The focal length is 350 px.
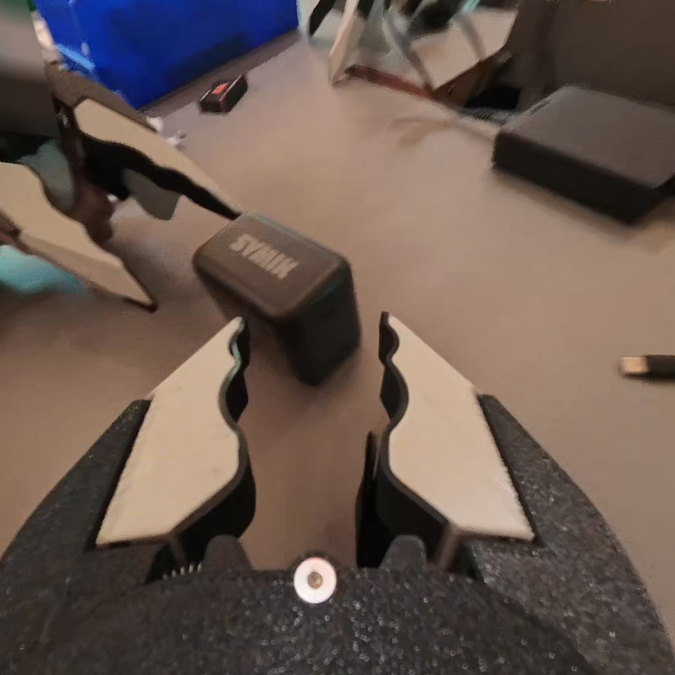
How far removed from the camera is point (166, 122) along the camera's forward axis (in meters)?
0.408

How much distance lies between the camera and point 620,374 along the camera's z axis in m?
0.169

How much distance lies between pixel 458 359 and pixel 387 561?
0.143m

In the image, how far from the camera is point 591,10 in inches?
12.36

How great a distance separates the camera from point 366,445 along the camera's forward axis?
165mm

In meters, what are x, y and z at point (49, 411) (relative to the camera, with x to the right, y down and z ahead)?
(-0.175, 0.045, 0.205)

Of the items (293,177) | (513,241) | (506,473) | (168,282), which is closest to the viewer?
(506,473)

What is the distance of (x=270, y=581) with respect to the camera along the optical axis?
0.161 feet

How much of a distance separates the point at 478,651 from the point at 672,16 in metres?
0.424

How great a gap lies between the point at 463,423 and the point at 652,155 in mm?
225

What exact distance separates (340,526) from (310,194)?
0.240 metres

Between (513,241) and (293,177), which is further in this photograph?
(293,177)

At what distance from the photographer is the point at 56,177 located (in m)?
0.207

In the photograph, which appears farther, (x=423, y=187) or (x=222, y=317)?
(x=423, y=187)

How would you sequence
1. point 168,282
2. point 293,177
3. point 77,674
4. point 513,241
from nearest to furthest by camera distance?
point 77,674 → point 513,241 → point 168,282 → point 293,177

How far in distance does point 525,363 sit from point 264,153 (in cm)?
28.8

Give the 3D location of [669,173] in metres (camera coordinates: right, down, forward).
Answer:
(0.174, -0.086, 0.200)

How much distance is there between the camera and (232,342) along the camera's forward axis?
0.371 ft

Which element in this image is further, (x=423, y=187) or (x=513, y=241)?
(x=423, y=187)

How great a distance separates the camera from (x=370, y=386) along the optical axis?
0.185 metres

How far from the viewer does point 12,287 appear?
0.917 ft

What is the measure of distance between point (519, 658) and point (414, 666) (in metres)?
0.013

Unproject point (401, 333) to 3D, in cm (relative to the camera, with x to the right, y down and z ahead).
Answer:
(2.1, -0.1, 12.0)
